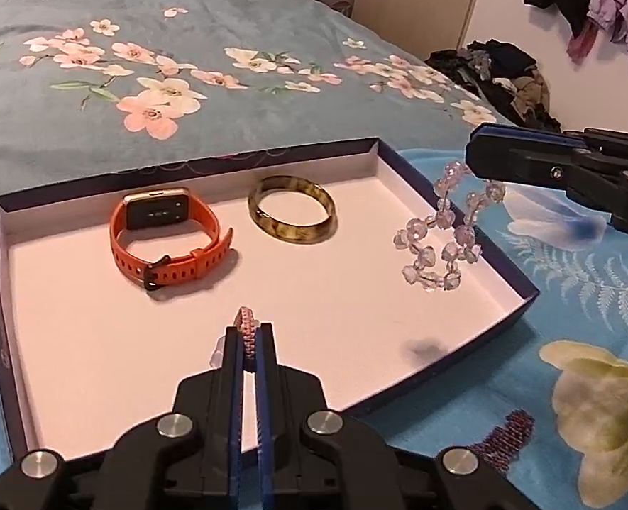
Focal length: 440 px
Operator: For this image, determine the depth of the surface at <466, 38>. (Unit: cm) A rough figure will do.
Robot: 183 cm.
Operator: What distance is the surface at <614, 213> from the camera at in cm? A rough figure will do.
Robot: 12 cm.
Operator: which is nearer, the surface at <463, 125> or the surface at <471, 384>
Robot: The surface at <471, 384>.
